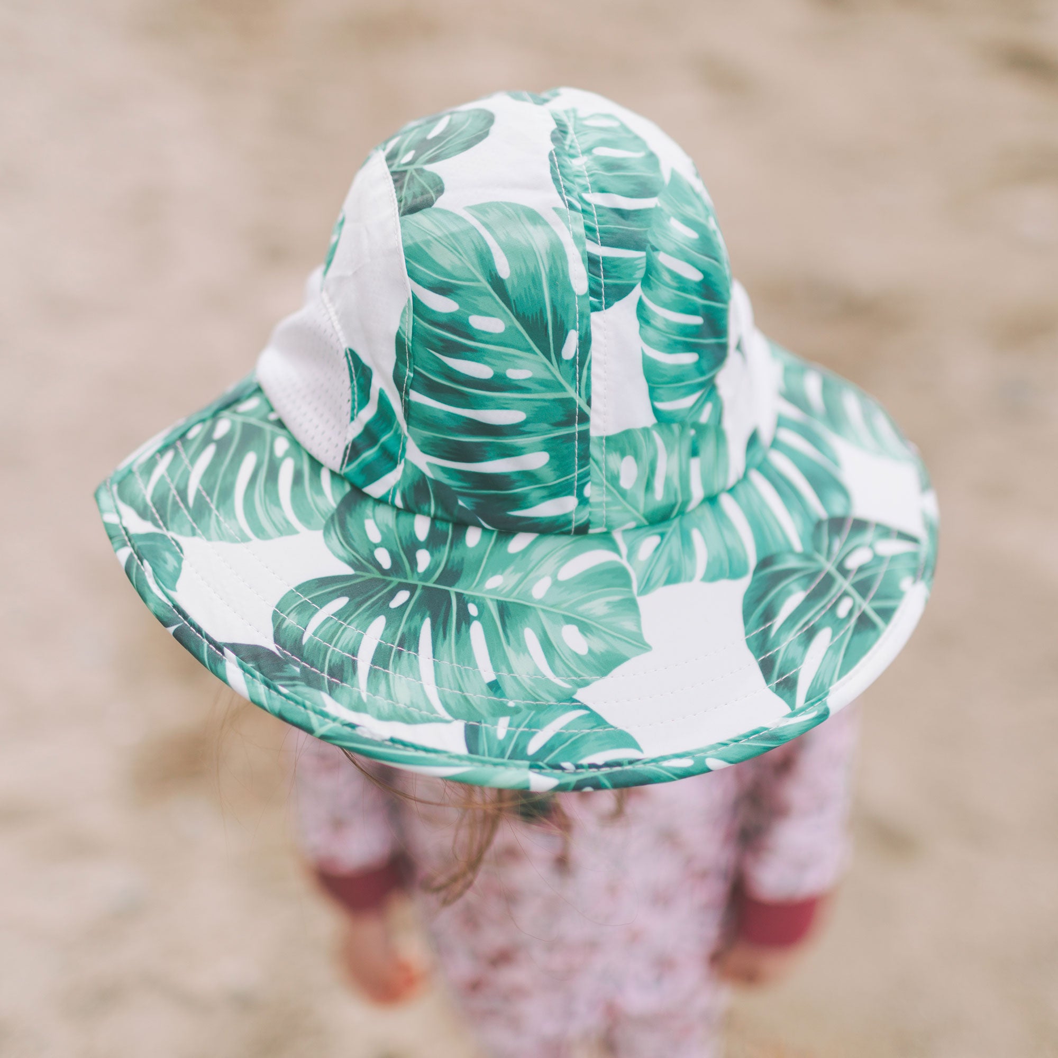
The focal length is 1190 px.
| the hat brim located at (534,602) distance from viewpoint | 42.7 centimeters |
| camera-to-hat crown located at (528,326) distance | 40.7 centimeters |
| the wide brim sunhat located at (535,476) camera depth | 42.4 centimeters |
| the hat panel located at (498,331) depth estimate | 40.7 centimeters |
